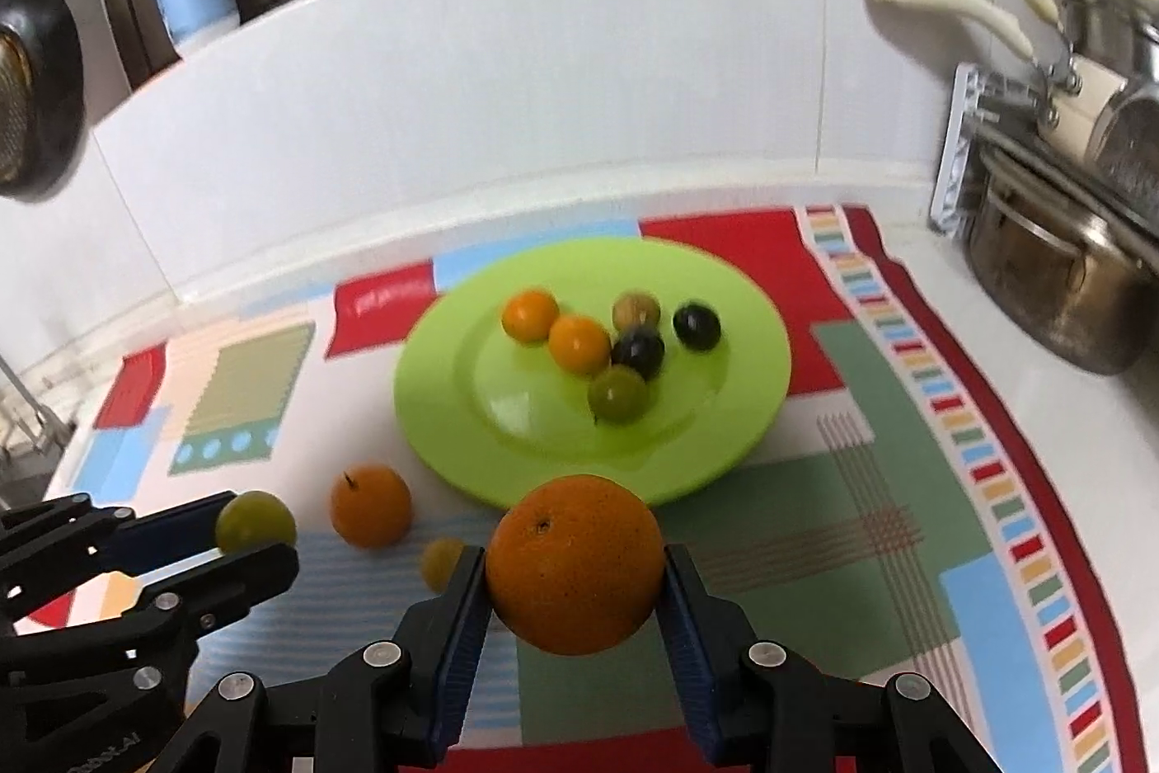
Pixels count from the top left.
Q: Is the yellow-green fruit at column 256, row 518 to the left or right of the large orange at column 576, row 559 in the image?
A: left
Q: Compared with 3 inches, is the large orange at column 576, row 559 wider?
A: nope
Q: to bring the green plate at column 490, row 410 to the yellow-green fruit at column 256, row 518, closer to camera or farther from camera?
A: closer
